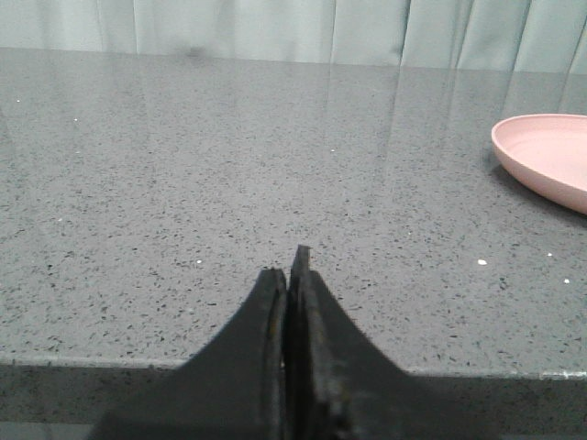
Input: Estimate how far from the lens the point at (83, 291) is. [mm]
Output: 221
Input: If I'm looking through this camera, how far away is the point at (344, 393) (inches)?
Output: 2.5
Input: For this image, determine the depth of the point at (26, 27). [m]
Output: 0.718
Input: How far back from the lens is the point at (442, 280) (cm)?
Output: 24.0
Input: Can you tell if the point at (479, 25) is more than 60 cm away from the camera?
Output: yes
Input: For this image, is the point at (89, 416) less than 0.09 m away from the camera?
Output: no
